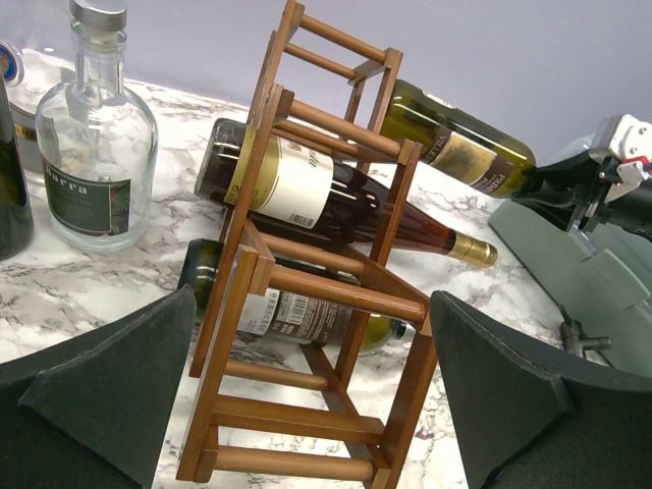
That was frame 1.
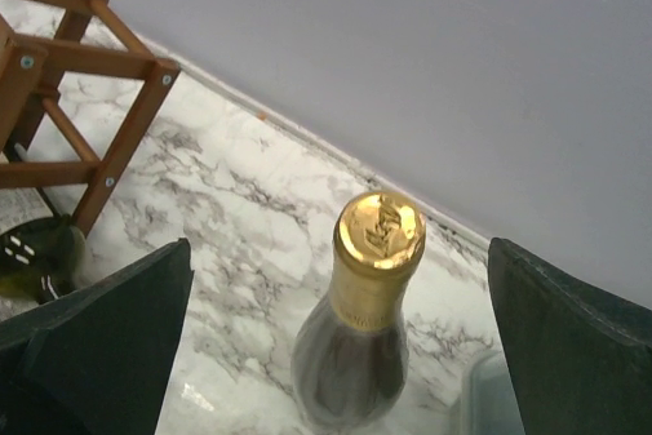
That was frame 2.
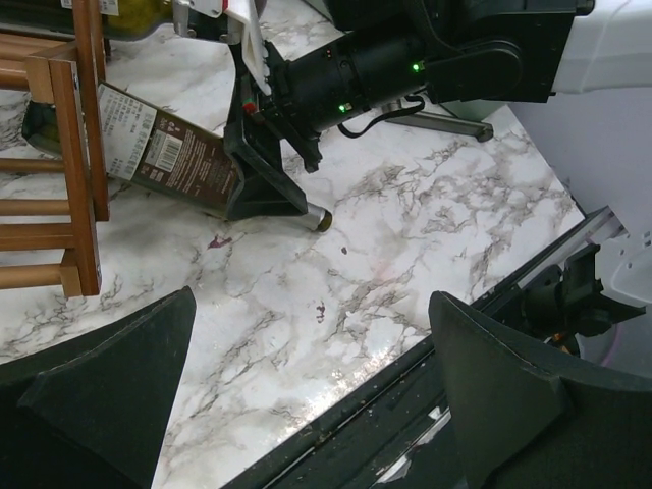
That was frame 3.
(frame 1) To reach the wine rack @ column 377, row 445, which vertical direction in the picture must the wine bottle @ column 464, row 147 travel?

down

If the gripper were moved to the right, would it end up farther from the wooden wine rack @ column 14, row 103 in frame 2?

yep

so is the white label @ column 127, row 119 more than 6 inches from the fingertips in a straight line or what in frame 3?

yep

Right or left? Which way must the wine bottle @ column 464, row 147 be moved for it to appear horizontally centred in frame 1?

left

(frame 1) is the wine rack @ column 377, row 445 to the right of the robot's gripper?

yep

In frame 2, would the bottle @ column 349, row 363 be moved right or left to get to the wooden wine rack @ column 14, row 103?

left

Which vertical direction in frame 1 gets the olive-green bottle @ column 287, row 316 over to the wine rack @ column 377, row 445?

down

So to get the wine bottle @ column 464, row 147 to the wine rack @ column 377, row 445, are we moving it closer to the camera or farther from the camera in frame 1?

closer

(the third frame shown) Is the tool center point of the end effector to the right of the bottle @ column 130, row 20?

yep

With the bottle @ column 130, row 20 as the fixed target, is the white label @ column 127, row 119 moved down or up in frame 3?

up

